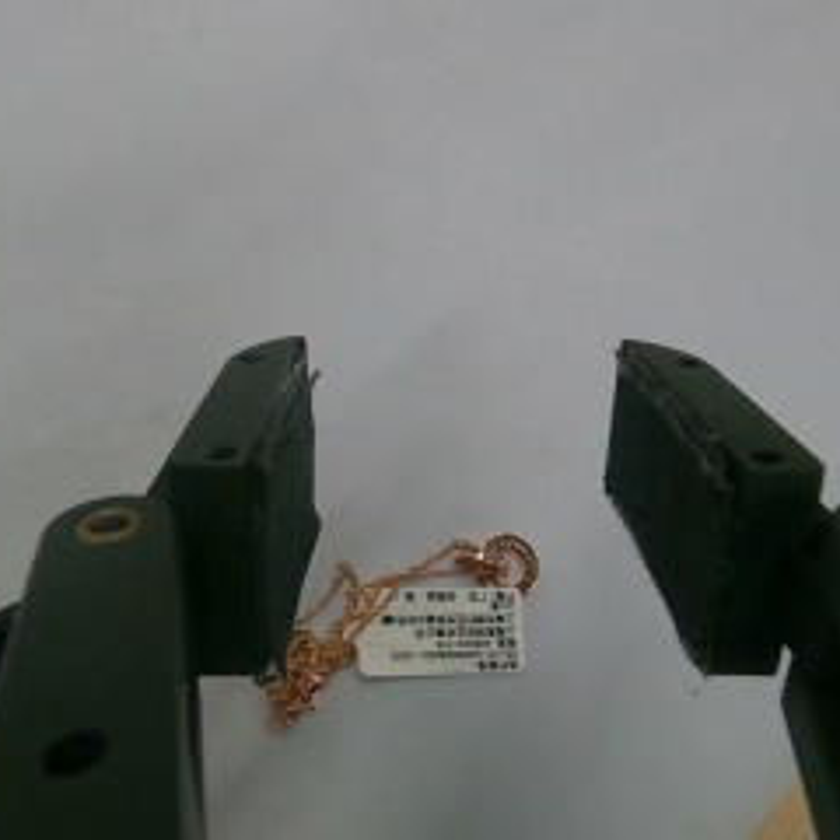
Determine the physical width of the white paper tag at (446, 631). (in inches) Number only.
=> 0.6
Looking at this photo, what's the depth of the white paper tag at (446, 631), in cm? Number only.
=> 13.9
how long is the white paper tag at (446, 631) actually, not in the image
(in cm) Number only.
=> 2.8
